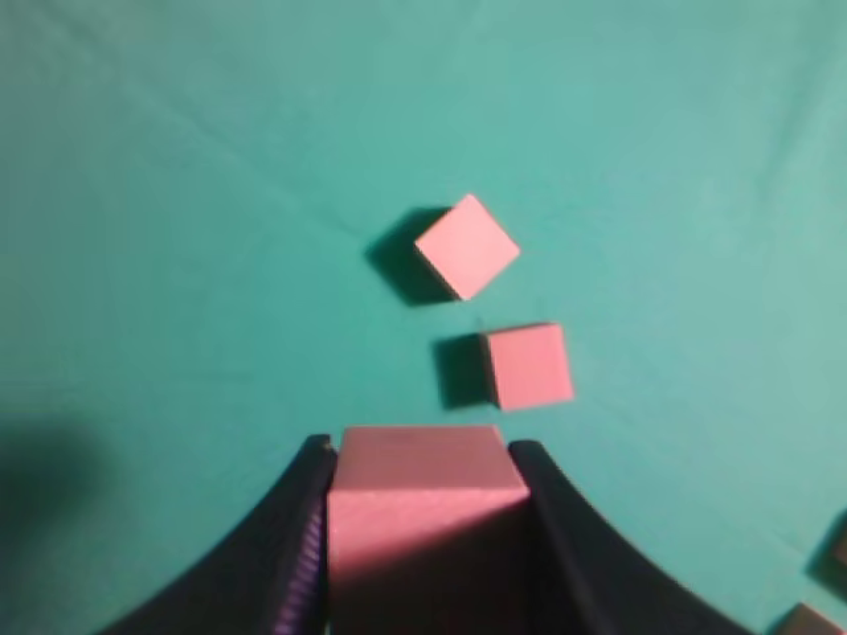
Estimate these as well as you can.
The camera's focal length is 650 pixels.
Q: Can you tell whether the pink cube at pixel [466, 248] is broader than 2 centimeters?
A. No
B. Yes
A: B. Yes
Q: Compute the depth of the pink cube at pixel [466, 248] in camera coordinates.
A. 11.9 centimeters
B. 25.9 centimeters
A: B. 25.9 centimeters
